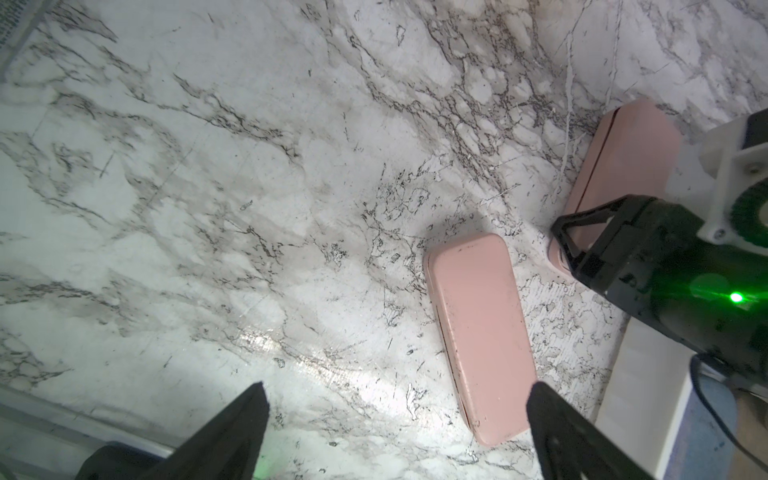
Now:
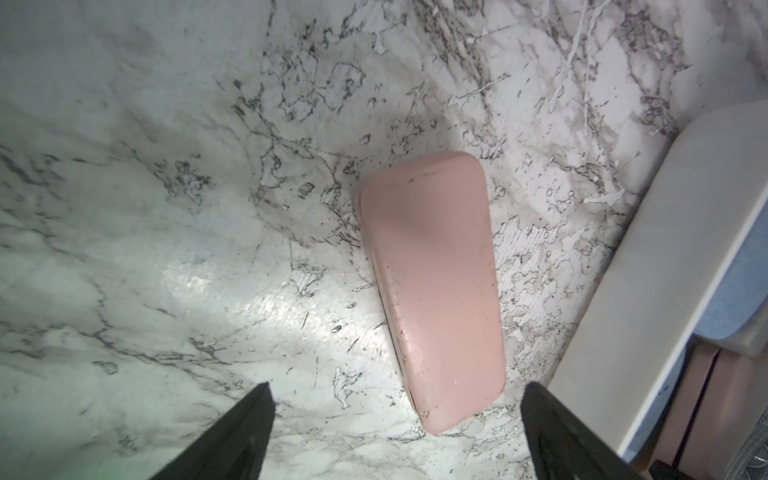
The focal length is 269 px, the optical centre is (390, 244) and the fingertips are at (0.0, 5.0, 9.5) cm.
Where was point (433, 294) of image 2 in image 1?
[476, 325]
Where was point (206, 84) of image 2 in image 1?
[350, 205]
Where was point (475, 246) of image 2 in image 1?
[504, 293]
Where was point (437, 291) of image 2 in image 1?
[479, 323]
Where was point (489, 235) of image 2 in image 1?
[515, 286]
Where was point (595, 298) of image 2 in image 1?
[622, 347]
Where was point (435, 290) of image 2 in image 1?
[478, 322]
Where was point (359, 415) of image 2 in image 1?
[424, 428]
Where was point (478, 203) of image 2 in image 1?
[504, 264]
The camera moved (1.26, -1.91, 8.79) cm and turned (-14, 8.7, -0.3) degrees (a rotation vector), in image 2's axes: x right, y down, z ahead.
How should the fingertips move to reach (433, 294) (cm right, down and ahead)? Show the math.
In image 1: (476, 325)
Lens distortion: small, but non-square pixels can throw off triangulation
Depth by eye ≈ 14.3 cm
Right of the camera ≈ 2.2 cm
Down from the camera ≈ 2.5 cm
Offset = (right, down, depth) − fingertips = (2.2, 2.5, 14.3) − (0.0, 5.0, 9.5) = (2.2, -2.5, 4.8) cm
If I closed now, would that point be between the fingertips? no
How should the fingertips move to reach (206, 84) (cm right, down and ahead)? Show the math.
In image 1: (350, 205)
Lens distortion: small
With the camera's turn undone = (350, 205) rotated by (14, -8.7, 0.3) degrees = (303, 131)
Parallax in x = 303 − 206 = 97 px
Pixels from centre = 303 − 390 = -87 px
Depth = (focal length × move right − pixels from centre × move ahead) / parallax = (269 × 1.26 − (-87) × 8.79) / 97 = (338.94 − (-764.73)) / 97 = 1103.67 / 97 = 11.4 cm
Right of the camera ≈ -7.9 cm
Down from the camera ≈ -6.4 cm
Offset = (right, down, depth) − fingertips = (-7.9, -6.4, 11.4) − (0.0, 5.0, 9.5) = (-7.9, -11.4, 1.9) cm
If I closed now, would that point be between the fingertips? no
